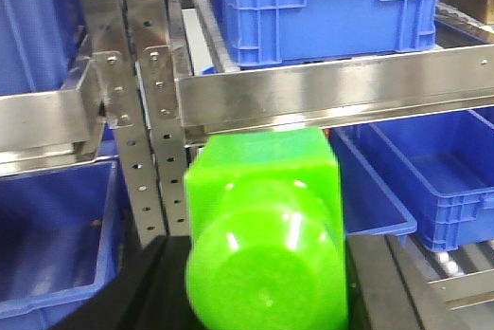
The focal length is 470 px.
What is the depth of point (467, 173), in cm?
144.9
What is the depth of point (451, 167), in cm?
147.7
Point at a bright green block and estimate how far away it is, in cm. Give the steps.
Location: (267, 284)
Endpoints: (189, 259), (343, 252)
Size in pixels = √((343 − 189)² + (259 − 252)²) = 154 px
Physical size ≈ 2.9 cm
Distance = focal length × physical size / size in pixels = 470 × 2.9 / 154 = 8.9 cm
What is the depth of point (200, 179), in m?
0.10
